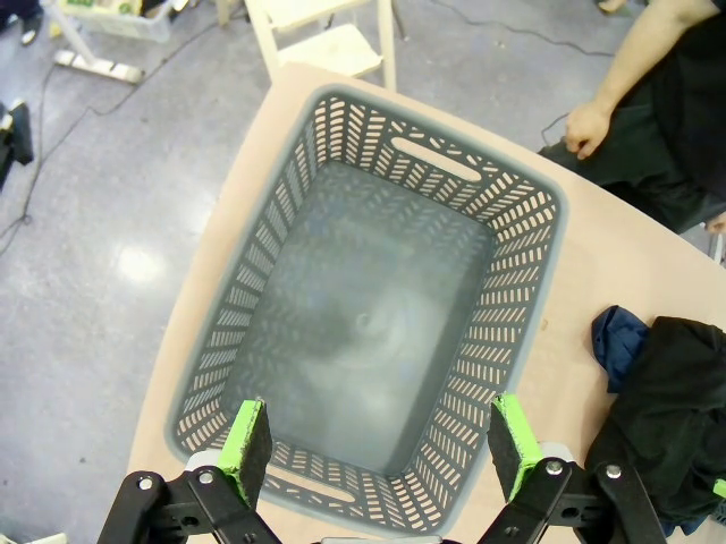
depth from camera for the surface at 128,385
Report lengths in meters. No need to be exact.
~1.17 m

Is it the case that the surface at 209,261 lies farther from the camera than the grey floor near 103,227? True or false?
false

What is the distance between the surface at 689,113 and the surface at 598,70, measured point to point (meters)? No need to be exact.
~1.42 m

